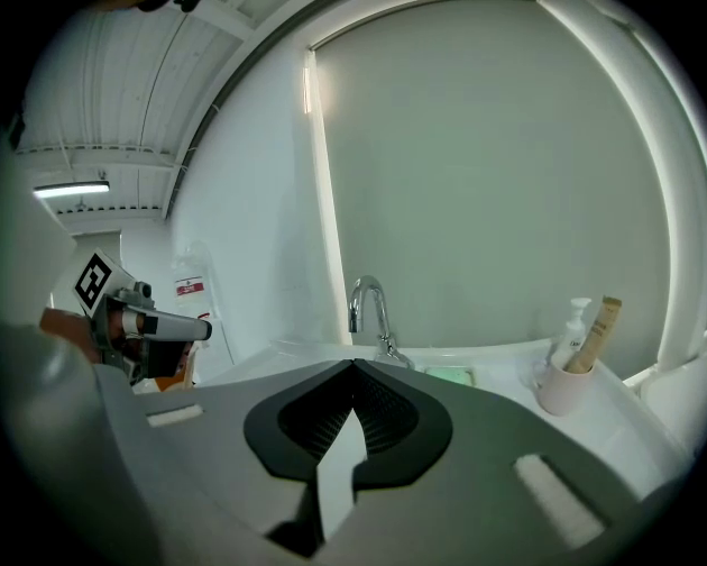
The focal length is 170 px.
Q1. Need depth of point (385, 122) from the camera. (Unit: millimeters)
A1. Approximately 471 mm.

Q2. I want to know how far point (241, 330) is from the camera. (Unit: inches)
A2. Roughly 33.8 in from the viewpoint.

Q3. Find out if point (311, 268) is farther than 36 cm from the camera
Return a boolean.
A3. true

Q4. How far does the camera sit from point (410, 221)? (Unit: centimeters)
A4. About 50.5 cm.

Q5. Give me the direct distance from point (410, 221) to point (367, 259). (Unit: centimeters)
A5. Close to 19.6 cm.

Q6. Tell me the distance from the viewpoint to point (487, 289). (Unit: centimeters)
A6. Point (487, 289) sits about 42.6 cm away.

